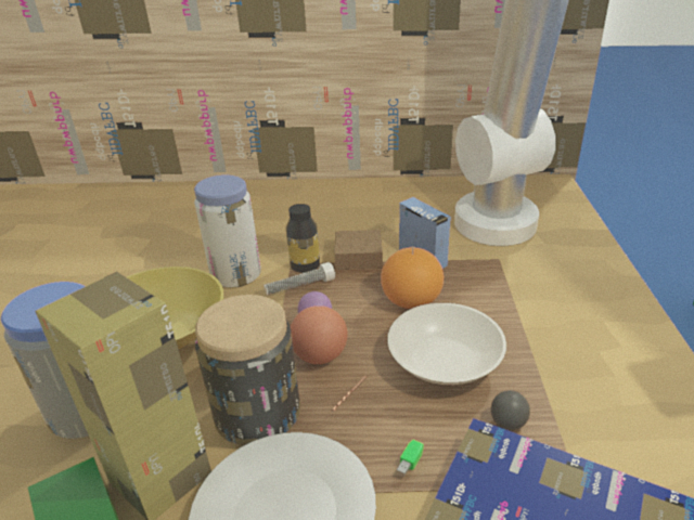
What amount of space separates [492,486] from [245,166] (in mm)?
765

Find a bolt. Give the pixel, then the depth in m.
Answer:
[301,280], 0.797 m

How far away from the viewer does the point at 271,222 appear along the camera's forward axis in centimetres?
96.5

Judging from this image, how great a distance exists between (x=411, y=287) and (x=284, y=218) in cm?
33.7

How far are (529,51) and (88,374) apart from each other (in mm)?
611

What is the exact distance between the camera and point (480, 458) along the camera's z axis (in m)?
0.519

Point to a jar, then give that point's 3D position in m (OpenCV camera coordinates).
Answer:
(228, 230), at (-0.152, -0.038, 0.760)

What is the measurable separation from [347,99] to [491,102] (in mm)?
304

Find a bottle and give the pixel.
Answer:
[303,239]

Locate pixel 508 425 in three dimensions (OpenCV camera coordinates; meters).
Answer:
(0.160, 0.164, 0.566)

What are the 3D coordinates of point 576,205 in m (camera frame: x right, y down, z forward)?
(0.395, -0.095, 0.974)

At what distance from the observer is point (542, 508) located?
47.4 cm

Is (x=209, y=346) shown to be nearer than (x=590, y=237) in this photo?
Yes

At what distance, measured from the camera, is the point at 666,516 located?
0.461 m

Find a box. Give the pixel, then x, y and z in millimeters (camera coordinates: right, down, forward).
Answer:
(424, 229), at (108, -43, 804)

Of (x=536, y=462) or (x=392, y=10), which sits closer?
(x=536, y=462)

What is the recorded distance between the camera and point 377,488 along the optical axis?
539 millimetres

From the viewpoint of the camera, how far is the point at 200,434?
534 mm

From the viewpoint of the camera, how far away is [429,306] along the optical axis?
71.0 centimetres

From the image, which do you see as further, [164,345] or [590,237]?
[590,237]

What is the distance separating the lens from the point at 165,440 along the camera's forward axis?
50.3 cm
